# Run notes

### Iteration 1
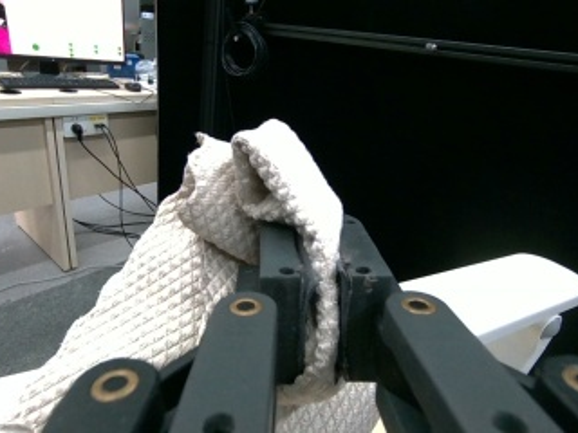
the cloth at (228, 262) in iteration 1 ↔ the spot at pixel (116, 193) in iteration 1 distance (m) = 2.33

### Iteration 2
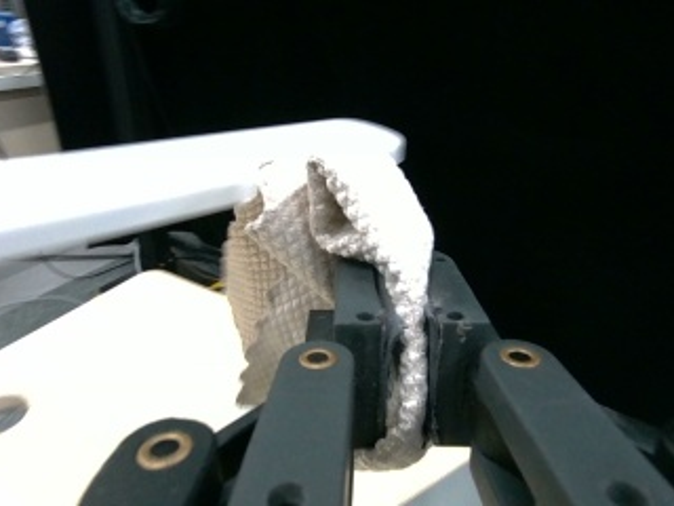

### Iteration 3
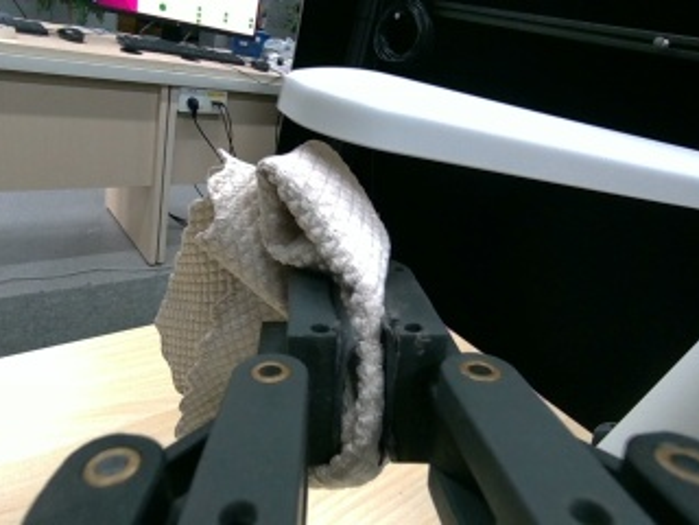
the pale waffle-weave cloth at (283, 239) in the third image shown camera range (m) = 0.10
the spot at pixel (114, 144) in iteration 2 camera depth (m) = 1.43

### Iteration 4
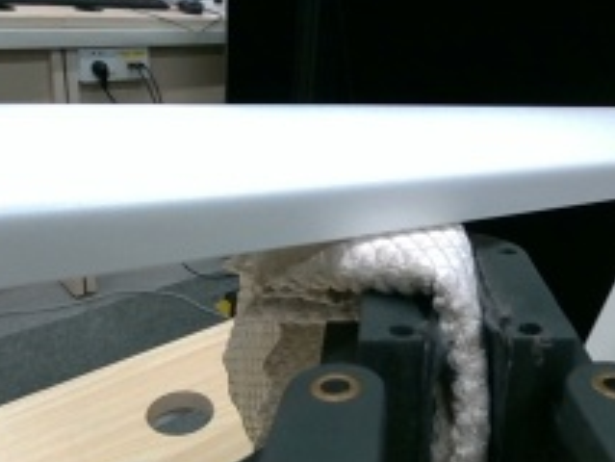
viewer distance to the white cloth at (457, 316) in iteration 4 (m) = 0.09
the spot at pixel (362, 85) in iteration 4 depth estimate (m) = 1.47
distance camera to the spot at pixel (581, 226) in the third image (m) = 1.13
